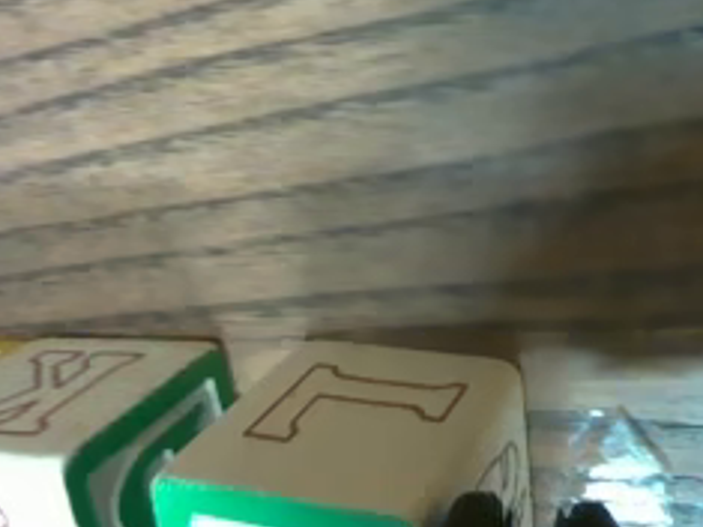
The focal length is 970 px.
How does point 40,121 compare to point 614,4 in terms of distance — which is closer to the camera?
point 614,4

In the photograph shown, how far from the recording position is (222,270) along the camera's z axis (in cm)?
13.0

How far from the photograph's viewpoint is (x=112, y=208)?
0.135m

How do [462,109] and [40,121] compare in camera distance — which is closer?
[462,109]

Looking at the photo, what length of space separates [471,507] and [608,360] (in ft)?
0.095

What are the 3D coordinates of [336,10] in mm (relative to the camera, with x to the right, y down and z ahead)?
(-1, -28, 109)

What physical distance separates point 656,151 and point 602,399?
31mm

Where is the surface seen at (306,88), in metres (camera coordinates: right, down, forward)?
(-0.005, -0.020, 0.114)

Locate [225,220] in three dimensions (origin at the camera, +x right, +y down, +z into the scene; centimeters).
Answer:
(-1.5, -0.6, 12.7)

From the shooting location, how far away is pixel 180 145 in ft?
0.411

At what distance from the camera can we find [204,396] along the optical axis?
0.132 m

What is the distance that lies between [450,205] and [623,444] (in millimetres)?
35

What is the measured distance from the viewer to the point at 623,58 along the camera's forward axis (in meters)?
0.095

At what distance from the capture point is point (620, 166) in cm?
10.0

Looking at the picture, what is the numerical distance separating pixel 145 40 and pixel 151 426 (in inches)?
1.80

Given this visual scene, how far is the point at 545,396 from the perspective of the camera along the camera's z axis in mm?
115

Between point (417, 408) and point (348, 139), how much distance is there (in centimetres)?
3.2

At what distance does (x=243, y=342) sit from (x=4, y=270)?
3.8 cm

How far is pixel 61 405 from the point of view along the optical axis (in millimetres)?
125

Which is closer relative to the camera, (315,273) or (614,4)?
(614,4)

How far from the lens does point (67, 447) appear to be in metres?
0.114
